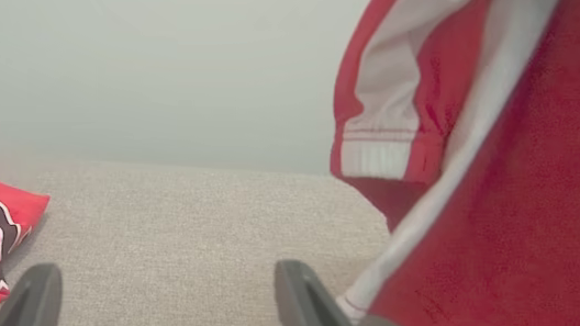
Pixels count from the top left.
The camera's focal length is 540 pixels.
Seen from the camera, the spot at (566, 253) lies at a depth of 22 cm.
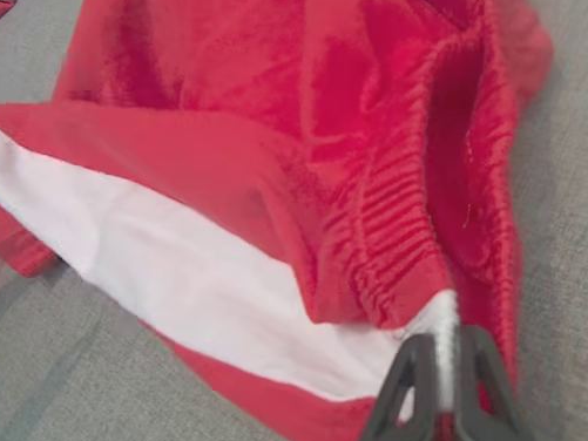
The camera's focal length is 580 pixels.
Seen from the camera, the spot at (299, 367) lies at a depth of 13 cm.
